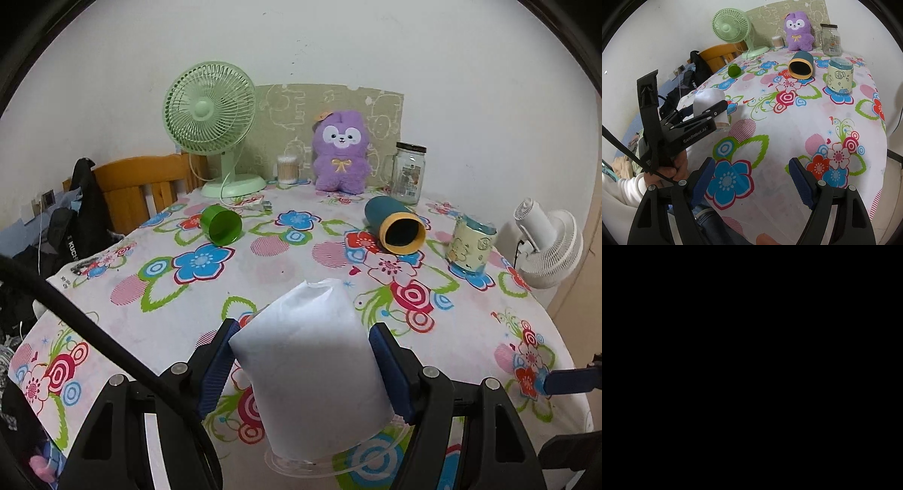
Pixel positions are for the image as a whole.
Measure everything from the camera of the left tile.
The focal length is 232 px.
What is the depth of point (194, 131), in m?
0.390
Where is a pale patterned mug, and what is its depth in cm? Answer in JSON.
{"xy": [470, 245], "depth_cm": 24.5}
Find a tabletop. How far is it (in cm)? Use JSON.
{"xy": [285, 271], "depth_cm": 26.7}
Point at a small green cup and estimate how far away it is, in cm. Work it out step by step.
Location: (220, 223)
Endpoints: (208, 236), (234, 211)
Size in pixels = √((234 - 208)² + (236 - 211)²) = 36 px
Actual size ≈ 5.0 cm
Distance from the camera = focal length × actual size / size in pixels = 232 × 5.0 / 36 = 32.2 cm
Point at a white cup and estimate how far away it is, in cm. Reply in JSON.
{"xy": [311, 370], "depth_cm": 7.9}
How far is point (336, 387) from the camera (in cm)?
7.9
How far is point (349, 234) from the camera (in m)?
0.350
